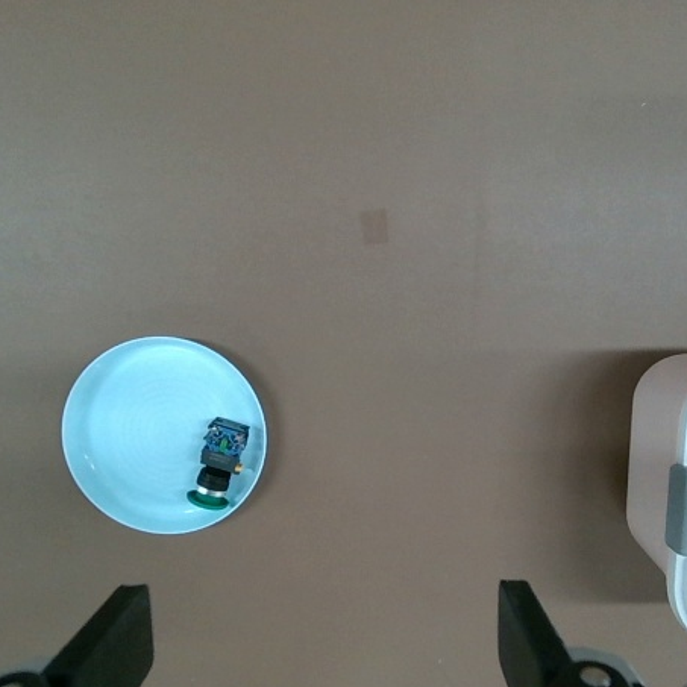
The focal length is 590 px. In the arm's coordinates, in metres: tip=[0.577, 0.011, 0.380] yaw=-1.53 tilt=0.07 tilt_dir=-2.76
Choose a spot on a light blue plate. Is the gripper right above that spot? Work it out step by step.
Light blue plate: pixel (143, 402)
Going straight down, the gripper lands at: (345, 374)
Offset right in the picture ≈ -0.188 m
Offset up in the picture ≈ -0.020 m
Picture right, in the arm's axes = (cos(yaw), sin(yaw)) = (cos(-1.53), sin(-1.53)) = (0.041, -0.999)
Picture up, in the arm's axes = (-sin(yaw), cos(yaw)) = (0.999, 0.041)
Move = offset right · picture right + offset up · picture up = -0.188 · (0.041, -0.999) + (-0.020) · (0.999, 0.041) = (-0.028, 0.187) m
Target = tip + move = (0.577, 0.011) + (-0.028, 0.187) = (0.549, 0.198) m
Length of the move = √((-0.028)² + 0.187²) = 0.189 m
Lined up (within 0.02 m)? 0.189 ≥ 0.02, so no
